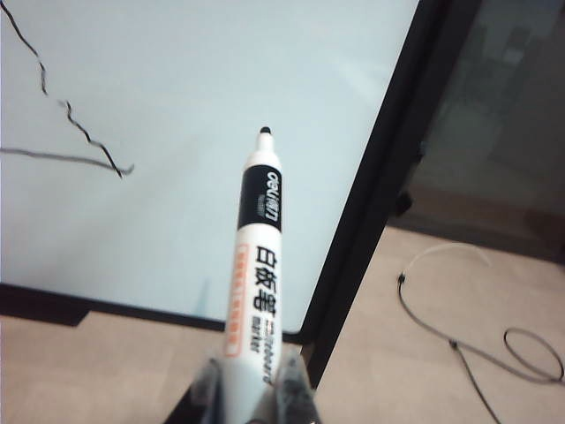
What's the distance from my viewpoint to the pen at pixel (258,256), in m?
Its depth is about 0.111 m.
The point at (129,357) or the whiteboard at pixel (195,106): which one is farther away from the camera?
The point at (129,357) is deeper.
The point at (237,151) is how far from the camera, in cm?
About 33.2 cm.
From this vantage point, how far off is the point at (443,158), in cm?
Estimated at 205.7 cm.
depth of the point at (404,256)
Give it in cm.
Its depth is about 202.1 cm.
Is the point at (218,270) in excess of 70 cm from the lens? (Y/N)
N
